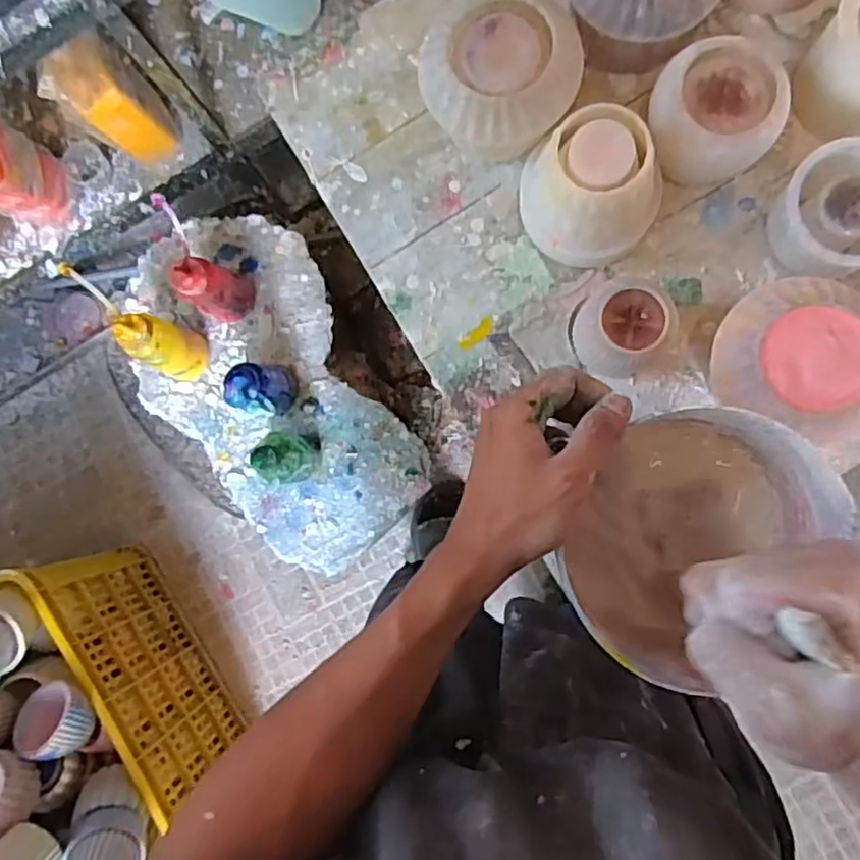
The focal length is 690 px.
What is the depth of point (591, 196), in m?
0.52
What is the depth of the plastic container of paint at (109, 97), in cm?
98.6
